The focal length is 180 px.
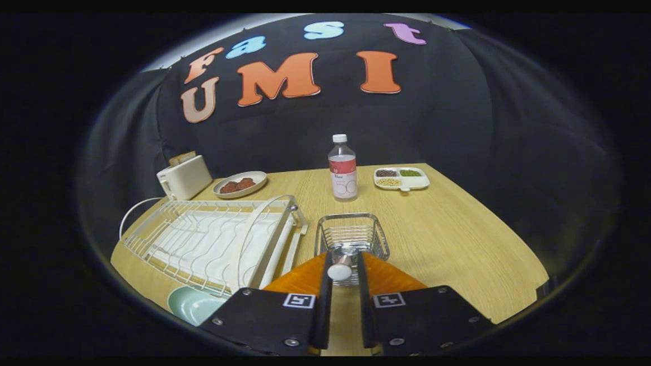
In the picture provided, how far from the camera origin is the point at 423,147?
0.610 meters

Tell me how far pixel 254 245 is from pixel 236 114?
1.884 feet

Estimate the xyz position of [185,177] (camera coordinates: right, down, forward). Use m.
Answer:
(-0.497, -0.031, 0.513)

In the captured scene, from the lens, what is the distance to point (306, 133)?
63.3cm

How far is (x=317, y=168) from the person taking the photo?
68.4cm

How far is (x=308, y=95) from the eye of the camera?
1.879 ft

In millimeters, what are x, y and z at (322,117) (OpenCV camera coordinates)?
(-15, -263, 606)

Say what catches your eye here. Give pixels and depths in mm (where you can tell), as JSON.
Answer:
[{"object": "pale wood-grain table", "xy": [452, 235], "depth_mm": 270}, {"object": "cream toaster", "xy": [184, 176], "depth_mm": 506}, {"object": "silvery wire basket", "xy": [351, 235]}, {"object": "white wire dish rack", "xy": [211, 241]}, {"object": "mint-green plate", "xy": [191, 305]}, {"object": "spoon", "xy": [340, 266]}]

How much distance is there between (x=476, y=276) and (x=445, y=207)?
0.696 feet

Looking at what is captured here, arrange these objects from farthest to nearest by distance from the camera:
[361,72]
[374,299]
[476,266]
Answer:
[361,72]
[476,266]
[374,299]

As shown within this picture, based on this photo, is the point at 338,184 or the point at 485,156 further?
the point at 485,156

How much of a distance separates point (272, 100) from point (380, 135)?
1.366 feet

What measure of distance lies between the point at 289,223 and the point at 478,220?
400 mm

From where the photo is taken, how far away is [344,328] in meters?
0.162

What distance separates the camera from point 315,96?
0.575 meters

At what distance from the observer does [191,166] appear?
1.790 ft

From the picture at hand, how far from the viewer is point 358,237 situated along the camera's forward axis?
281 mm
